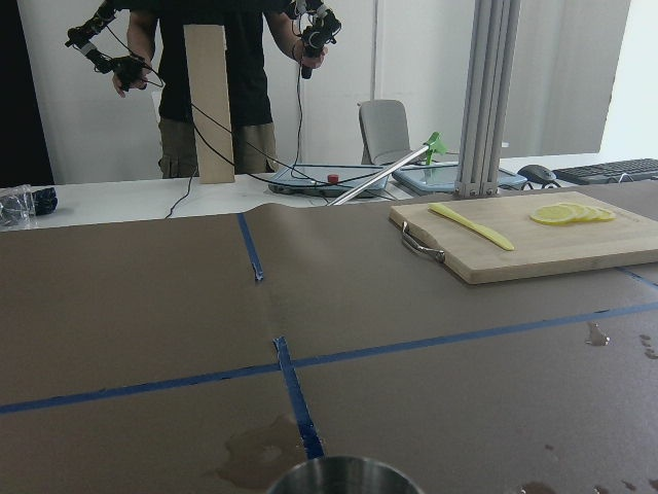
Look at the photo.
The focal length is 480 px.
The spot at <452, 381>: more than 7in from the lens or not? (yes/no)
yes

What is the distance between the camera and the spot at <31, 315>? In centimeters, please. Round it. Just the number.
45

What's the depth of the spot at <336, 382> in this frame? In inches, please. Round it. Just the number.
14

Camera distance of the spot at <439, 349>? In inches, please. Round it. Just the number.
16

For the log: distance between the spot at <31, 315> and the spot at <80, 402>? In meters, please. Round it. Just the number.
0.16

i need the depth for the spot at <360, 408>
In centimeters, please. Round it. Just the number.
33

